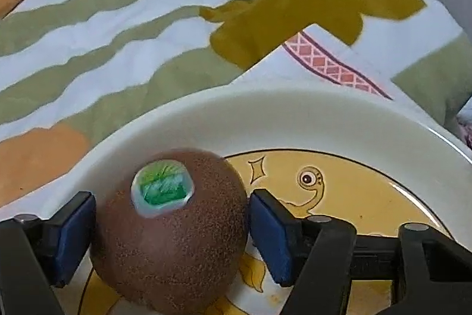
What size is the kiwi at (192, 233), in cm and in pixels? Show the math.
True size ≈ 5.1 cm
Edge pixels: (96, 219), (246, 241)
Apparent size = √((246 − 96)² + (241 − 219)²) = 152 px
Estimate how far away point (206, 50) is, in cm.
43.2
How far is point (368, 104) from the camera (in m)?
0.181
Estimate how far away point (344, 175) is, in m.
0.185
